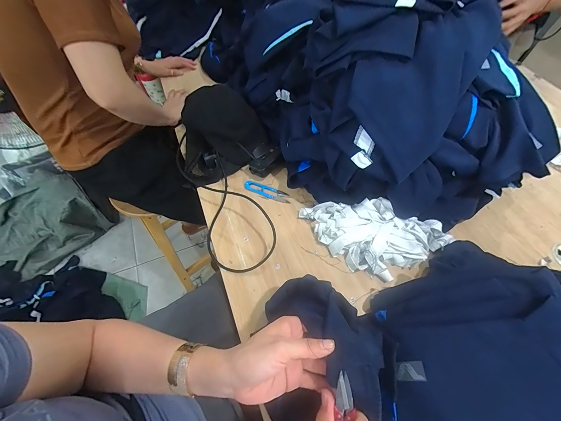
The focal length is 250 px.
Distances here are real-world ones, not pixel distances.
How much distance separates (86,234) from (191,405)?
51.28 inches

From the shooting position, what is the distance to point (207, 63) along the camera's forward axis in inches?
33.57

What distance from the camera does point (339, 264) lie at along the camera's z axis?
52.3 cm

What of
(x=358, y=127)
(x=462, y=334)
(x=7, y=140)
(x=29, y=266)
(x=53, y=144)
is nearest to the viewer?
(x=462, y=334)

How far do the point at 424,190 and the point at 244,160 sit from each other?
1.332 feet

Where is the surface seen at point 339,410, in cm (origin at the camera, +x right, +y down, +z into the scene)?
(5.7, 19.2, 24.0)

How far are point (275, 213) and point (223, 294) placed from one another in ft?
0.68

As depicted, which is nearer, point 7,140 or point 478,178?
point 478,178

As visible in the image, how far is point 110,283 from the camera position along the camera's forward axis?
1209 mm

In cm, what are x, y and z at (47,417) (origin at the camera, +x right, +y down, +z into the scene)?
(-16.8, 15.0, 18.1)

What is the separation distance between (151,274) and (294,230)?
100.5 centimetres

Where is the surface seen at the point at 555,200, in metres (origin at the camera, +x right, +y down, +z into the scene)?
(0.656, -0.023, 0.599)

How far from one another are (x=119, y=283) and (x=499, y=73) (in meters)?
1.52

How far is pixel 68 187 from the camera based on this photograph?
1.22 metres

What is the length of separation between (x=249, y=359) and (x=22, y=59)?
824 millimetres

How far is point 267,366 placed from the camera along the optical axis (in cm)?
24.2

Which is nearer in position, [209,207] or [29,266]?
[209,207]

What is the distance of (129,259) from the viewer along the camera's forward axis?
130.6cm

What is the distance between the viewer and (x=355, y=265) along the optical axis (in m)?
0.51

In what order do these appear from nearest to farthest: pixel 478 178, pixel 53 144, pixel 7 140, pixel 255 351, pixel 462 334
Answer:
1. pixel 255 351
2. pixel 462 334
3. pixel 478 178
4. pixel 53 144
5. pixel 7 140

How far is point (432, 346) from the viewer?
14.47 inches

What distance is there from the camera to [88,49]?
428 millimetres

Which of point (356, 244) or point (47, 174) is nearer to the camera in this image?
point (356, 244)
